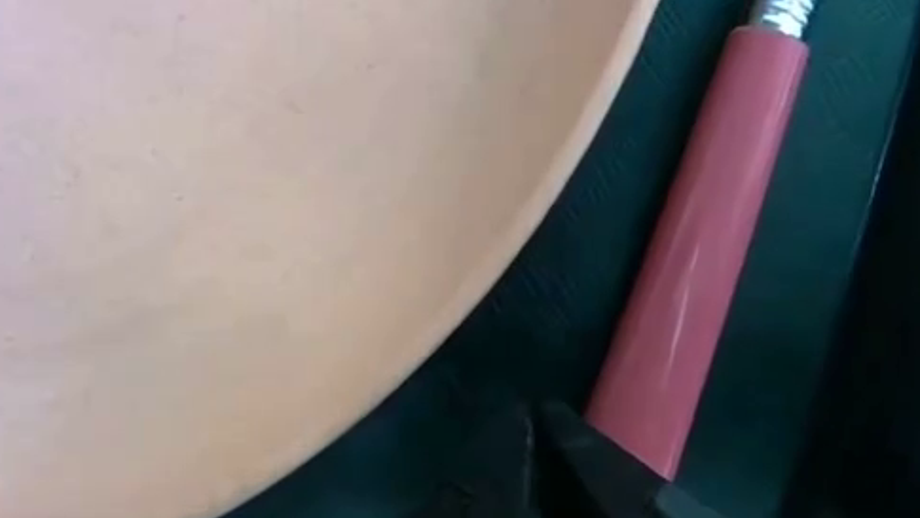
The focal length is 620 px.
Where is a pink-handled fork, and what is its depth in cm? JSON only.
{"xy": [699, 259], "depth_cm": 9.9}
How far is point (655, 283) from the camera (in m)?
0.102
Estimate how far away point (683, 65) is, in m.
0.107
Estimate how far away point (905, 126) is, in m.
0.107
